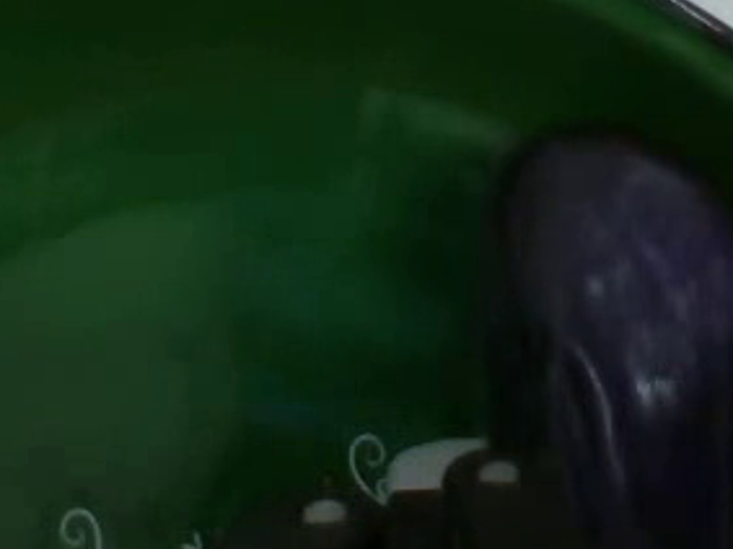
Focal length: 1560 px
Measured from the camera, the farther of the green plate near [86, 369] and the eggplant near [643, 369] is the green plate.
Pixel [666, 301] is at a depth of 7.3 inches.
The distance from the camera to pixel [503, 353] is 7.5 inches.
From the look of it, pixel [32, 128] is 9.2 inches from the camera.
The photo places pixel [172, 268] at a depth of 9.3 inches.
